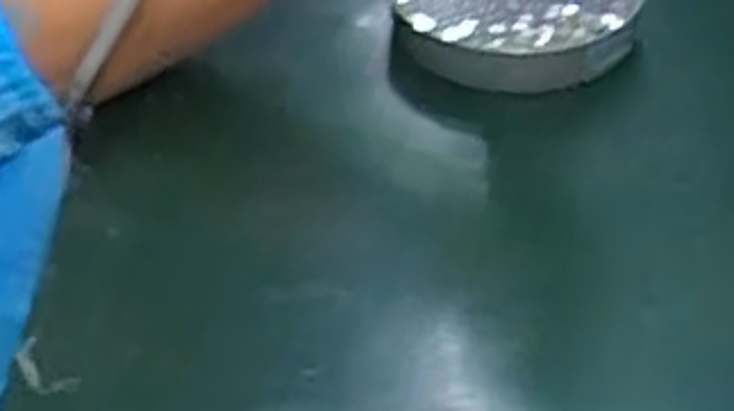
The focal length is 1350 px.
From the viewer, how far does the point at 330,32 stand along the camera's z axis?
64.2 centimetres

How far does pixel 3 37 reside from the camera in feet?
1.75

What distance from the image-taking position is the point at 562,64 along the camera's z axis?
59.5 centimetres

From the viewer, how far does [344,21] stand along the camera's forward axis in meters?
0.65

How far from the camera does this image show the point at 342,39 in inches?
24.97

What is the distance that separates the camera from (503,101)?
59.3 centimetres

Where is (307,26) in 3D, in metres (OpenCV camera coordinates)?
(-0.029, -0.087, 0.655)

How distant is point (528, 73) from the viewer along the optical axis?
1.954 feet

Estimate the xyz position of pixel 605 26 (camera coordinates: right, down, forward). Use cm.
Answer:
(10.9, -8.2, 61.0)

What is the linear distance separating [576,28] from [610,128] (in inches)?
2.13

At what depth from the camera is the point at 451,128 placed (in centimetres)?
58.1

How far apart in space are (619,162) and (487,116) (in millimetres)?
60

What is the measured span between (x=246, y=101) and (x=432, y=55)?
87mm

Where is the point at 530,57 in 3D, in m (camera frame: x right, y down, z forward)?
(0.073, -0.065, 0.594)

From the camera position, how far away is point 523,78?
1.955ft

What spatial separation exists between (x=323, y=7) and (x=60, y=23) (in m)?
0.15
